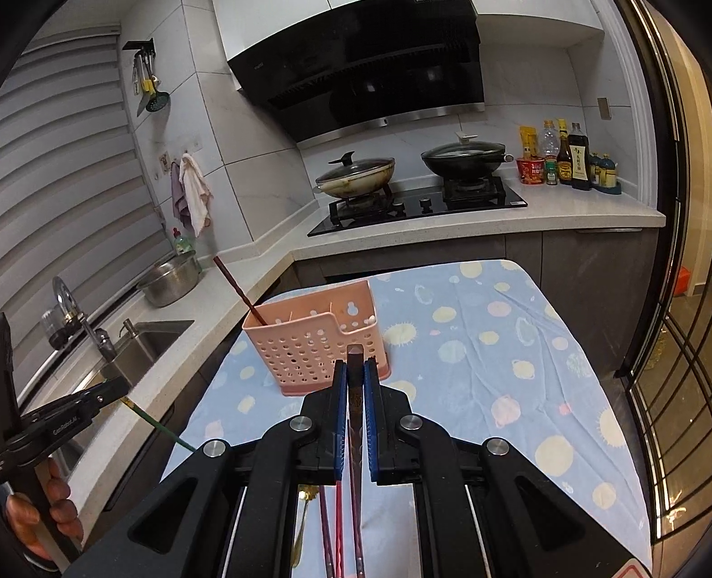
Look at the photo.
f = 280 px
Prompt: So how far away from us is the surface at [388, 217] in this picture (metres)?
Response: 0.920

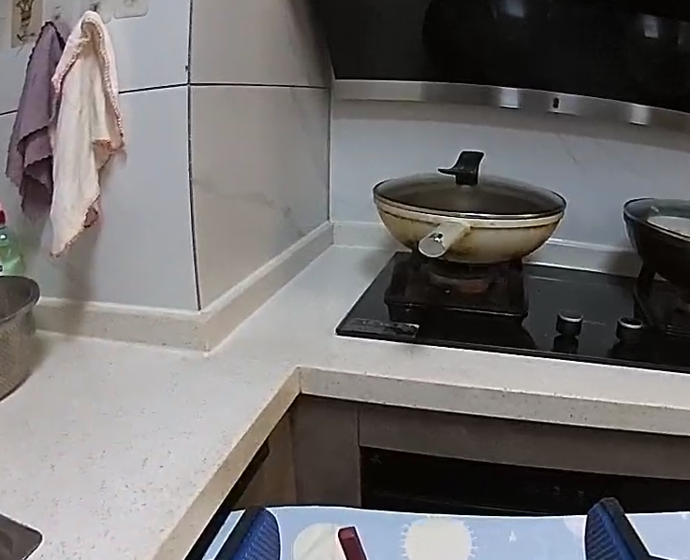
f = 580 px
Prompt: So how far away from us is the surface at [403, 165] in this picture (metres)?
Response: 1.233

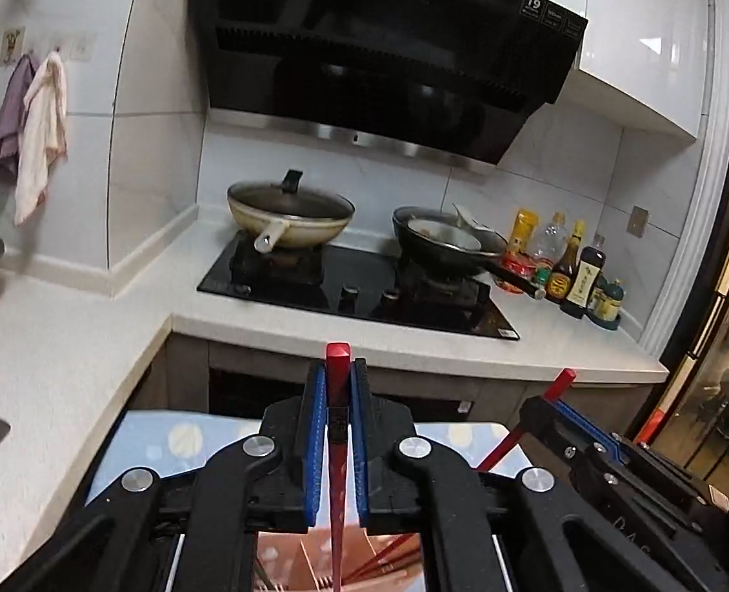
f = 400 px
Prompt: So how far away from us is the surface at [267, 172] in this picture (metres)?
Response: 1.178

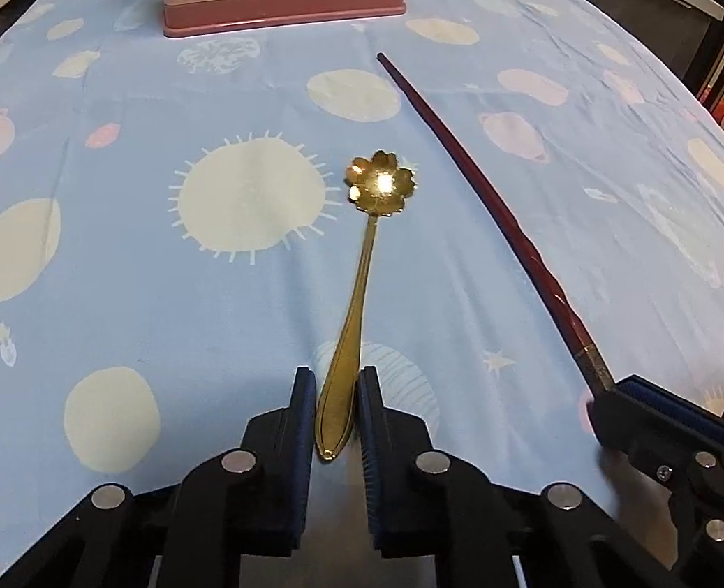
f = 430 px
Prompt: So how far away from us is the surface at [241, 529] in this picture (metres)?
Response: 0.065

